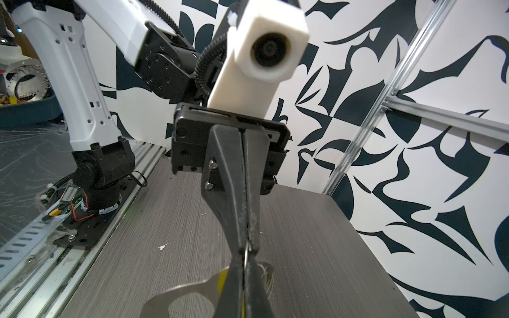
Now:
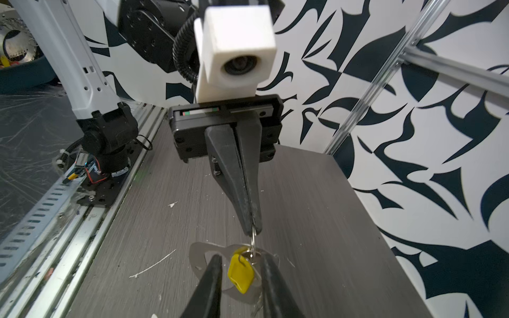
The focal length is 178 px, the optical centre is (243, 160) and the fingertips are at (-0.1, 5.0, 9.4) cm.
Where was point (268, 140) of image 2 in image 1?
[268, 169]
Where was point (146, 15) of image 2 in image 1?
[164, 57]
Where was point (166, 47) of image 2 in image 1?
[181, 82]
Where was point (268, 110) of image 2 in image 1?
[275, 134]
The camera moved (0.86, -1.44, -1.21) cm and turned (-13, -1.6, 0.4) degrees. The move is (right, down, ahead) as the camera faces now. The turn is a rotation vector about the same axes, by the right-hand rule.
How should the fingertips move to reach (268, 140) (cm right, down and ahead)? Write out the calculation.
In image 1: (268, 169)
Lens distortion: small, but non-square pixels can throw off triangulation
Depth by eye: about 18.6 cm
Right of the camera = (x - centre x) * depth / focal length = (268 - 243) * 18.6 / 178 = 2.6 cm
Down from the camera = (y - centre y) * depth / focal length = (140 - 160) * 18.6 / 178 = -2.1 cm
From the fingertips = (right, down, depth) - fingertips = (2.6, -2.1, 18.6) - (-0.1, 5.0, 9.4) = (2.7, -7.1, 9.2) cm
Between the fingers? no
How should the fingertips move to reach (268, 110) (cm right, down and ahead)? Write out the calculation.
In image 1: (275, 134)
Lens distortion: small
Corrected for the turn = (275, 134) rotated by (13, 1.6, -0.4) degrees = (282, 90)
Disparity in y = 90 - 110 = -20 px
Pixels from centre = 90 - 160 = -70 px
Depth = (focal length * move down - pixels from centre * move ahead) / disparity = (178 * (-1.44) - (-70) * (-1.21)) / (-20) = (-256.32 - 84.7) / (-20) = -341.02 / (-20) = 17.1 cm
Right of the camera: about 2.5 cm
Down from the camera: about -4.6 cm
From the fingertips = (right, down, depth) - fingertips = (2.5, -4.6, 17.1) - (-0.1, 5.0, 9.4) = (2.6, -9.6, 7.7) cm
Between the fingers? no
